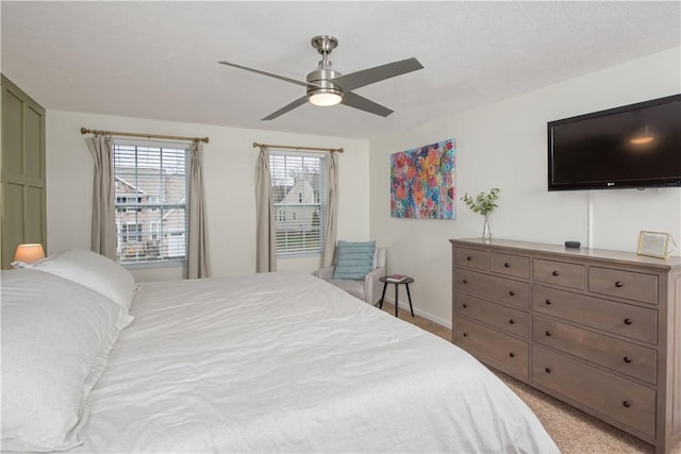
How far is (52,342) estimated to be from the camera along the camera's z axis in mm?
1116

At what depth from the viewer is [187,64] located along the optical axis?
2.50 metres

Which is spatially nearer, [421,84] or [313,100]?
[313,100]

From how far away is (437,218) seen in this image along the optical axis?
4105 mm

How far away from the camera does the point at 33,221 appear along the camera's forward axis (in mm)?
3365

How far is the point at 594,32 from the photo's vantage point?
2047 millimetres

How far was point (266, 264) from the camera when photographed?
4.58m

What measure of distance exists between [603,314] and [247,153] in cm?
401

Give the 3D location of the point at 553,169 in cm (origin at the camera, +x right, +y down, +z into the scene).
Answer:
(166, -45, 275)

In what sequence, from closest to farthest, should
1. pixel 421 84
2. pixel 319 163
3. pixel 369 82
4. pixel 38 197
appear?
pixel 369 82, pixel 421 84, pixel 38 197, pixel 319 163

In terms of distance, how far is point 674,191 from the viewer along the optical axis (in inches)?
88.6

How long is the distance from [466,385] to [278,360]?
758 millimetres

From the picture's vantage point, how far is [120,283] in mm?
2188

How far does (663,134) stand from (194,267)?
14.3 ft

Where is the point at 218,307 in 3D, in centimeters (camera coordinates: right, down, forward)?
(-77, 51, 224)

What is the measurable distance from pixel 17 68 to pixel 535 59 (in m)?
3.69

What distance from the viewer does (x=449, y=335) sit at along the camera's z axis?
379cm

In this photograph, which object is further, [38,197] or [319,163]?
[319,163]

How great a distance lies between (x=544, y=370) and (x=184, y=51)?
3273mm

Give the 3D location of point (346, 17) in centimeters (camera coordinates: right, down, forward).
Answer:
(3, -111, 186)

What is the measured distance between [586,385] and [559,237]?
116 centimetres

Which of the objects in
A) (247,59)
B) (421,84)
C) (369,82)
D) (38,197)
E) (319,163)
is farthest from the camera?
(319,163)

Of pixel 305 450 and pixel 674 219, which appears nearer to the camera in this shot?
pixel 305 450
